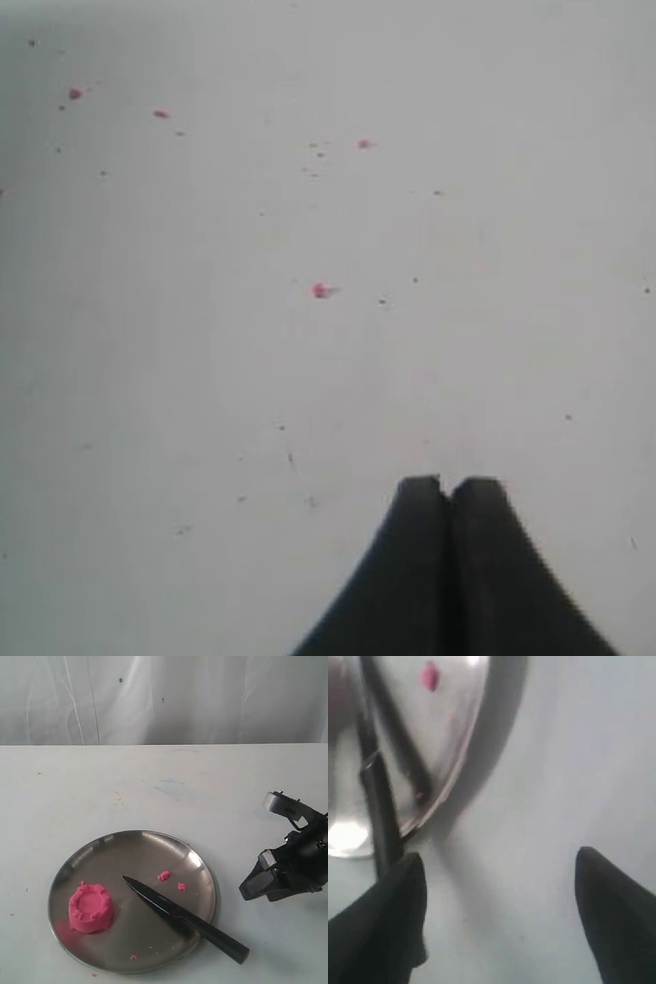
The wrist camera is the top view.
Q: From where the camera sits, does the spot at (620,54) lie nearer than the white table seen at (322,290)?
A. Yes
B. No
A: B
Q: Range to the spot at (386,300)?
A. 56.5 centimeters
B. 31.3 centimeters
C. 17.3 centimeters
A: B
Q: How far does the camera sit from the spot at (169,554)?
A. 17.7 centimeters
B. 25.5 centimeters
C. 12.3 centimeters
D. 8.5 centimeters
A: B
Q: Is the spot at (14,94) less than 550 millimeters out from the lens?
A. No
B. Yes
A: B
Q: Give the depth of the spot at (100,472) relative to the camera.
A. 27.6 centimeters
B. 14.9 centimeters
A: A
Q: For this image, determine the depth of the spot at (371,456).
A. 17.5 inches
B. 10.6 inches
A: B
